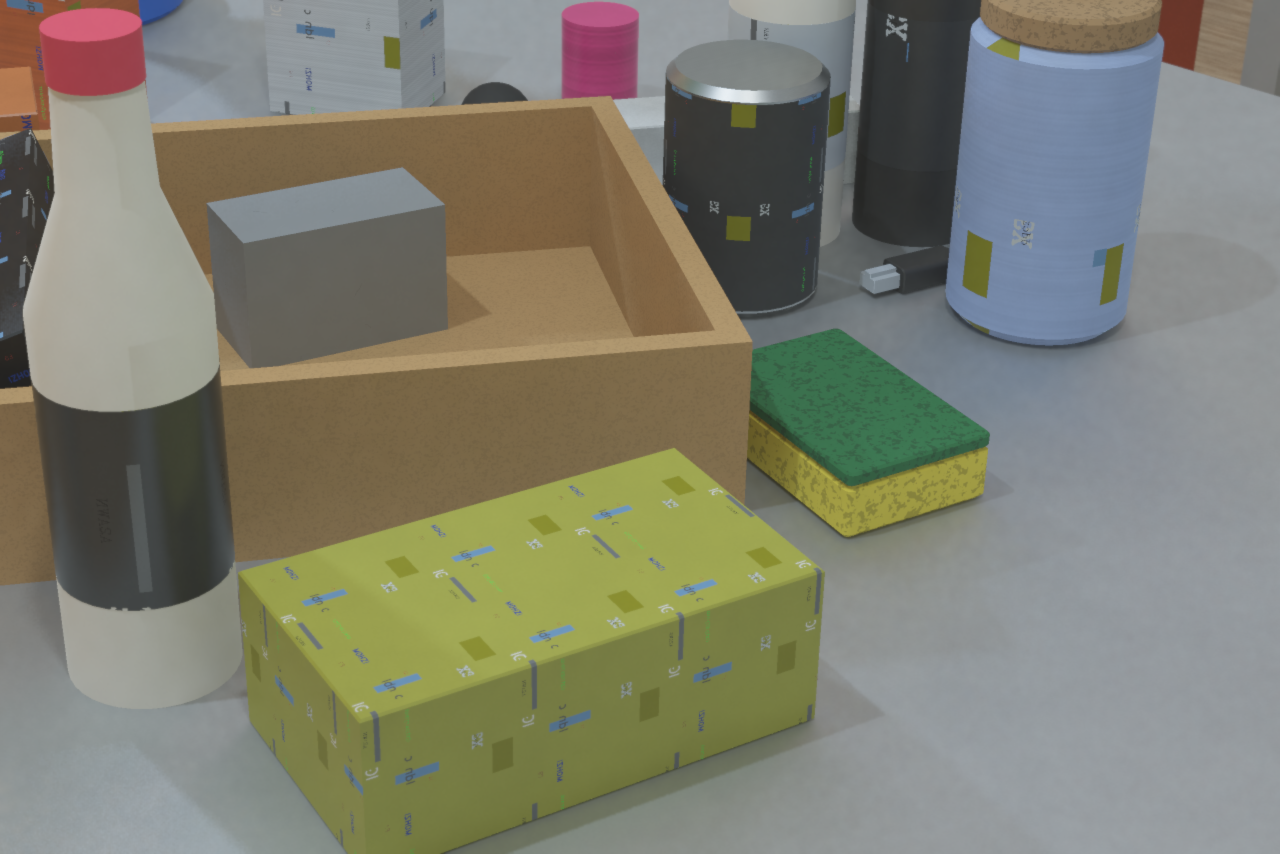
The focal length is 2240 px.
which of the cylinder near (599, 51) and the can near (750, 166) does the camera see from farther away

the cylinder

Identify the one closer to the camera: the box near (527, 653) or the point at (763, 133).

the box near (527, 653)

Distance of the plug near (908, 271) from the lens? In millimeters, please.

1047 millimetres

What's the distance from my viewpoint to the point at (1194, 852)? In millimeters, please.

705 millimetres

What's the distance to the point at (699, 621) from the camera position? In millimeters, please.

711 millimetres

Could you figure out which of the point at (635, 120) and the point at (26, 467) is farther away?

the point at (635, 120)

What depth would a depth sensor at the camera report for the point at (480, 490)? In millimeters, please.

848 millimetres

